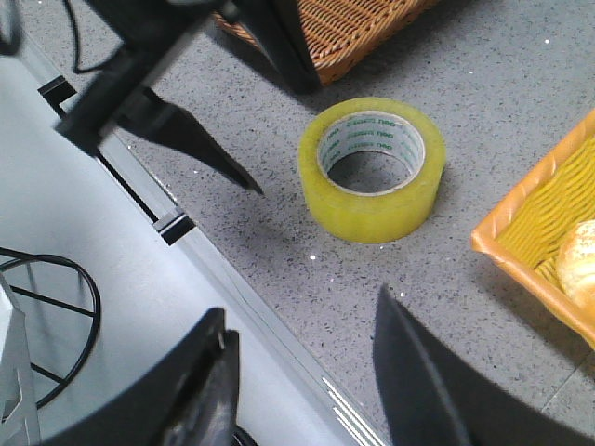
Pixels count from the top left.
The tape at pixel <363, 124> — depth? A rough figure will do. Its depth is about 15 inches.
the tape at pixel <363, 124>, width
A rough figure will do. I'd say 4 inches.
